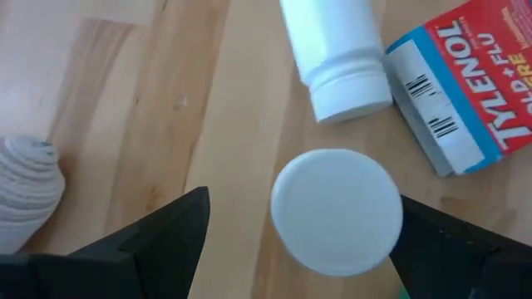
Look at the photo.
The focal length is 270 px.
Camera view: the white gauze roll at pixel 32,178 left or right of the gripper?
Left
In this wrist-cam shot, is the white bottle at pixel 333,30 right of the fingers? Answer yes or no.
Yes
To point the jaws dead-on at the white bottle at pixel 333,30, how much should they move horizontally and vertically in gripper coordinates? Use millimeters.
Right by 15 mm and up by 64 mm
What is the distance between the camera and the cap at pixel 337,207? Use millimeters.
Approx. 66 mm
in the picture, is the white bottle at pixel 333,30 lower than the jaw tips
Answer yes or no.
No
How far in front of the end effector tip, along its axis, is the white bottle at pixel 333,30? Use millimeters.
Approx. 19 mm
